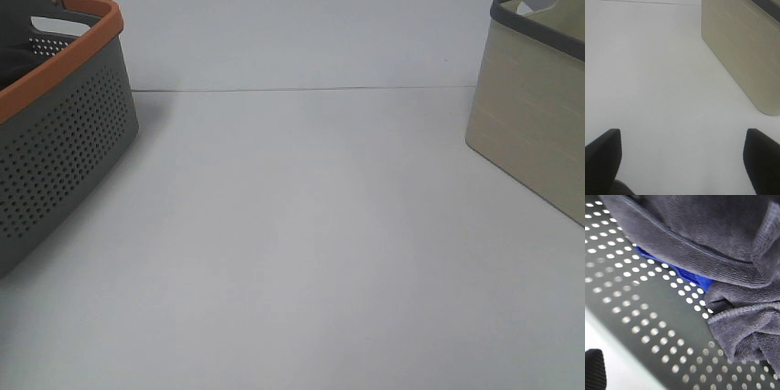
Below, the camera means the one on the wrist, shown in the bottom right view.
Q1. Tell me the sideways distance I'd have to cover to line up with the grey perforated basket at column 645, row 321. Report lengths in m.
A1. 0.046 metres left

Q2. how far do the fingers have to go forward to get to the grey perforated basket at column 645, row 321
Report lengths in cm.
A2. 7.9 centimetres

